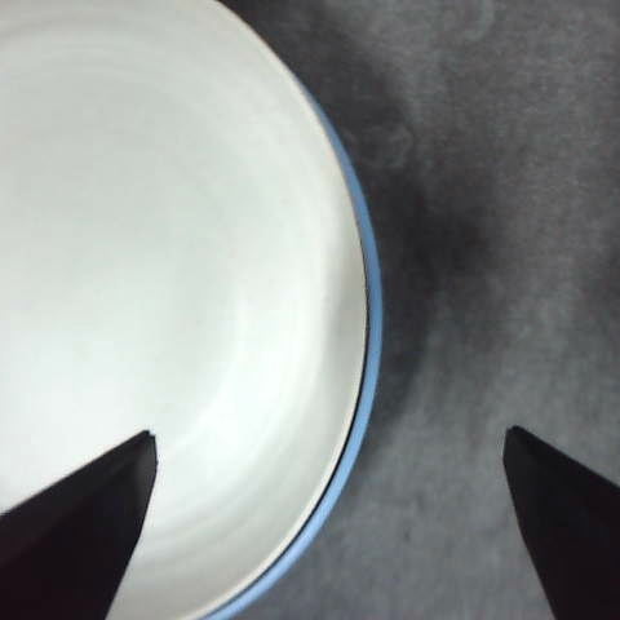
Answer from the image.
up or down in the cam view to aim at the white plate at pixel column 127, row 258 -> In the picture, up.
